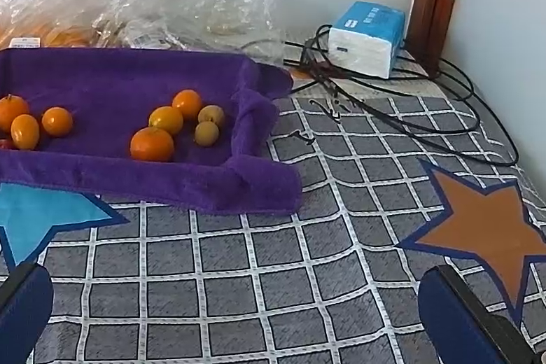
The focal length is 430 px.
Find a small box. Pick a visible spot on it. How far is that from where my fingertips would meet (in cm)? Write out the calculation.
Where the fingertips would meet: pixel (239, 262), depth ~ 12.9 cm
Small box: pixel (367, 36), depth ~ 53.7 cm
Forward = object depth - fingertip depth = 53.7 - 12.9 = 40.8 cm
Right of the fingertips ~ 17.2 cm
Down from the fingertips ~ -17.7 cm
Straight-line distance = sqrt(forward**2 + right**2 + down**2) = sqrt(40.8**2 + 17.2**2 + (-17.7)**2) = 47.7 cm
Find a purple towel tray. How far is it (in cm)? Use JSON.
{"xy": [115, 171], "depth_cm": 36.2}
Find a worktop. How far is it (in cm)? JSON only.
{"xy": [227, 330], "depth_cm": 28.2}
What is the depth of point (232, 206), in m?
0.365
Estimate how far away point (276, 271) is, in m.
0.323
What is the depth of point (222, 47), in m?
0.571
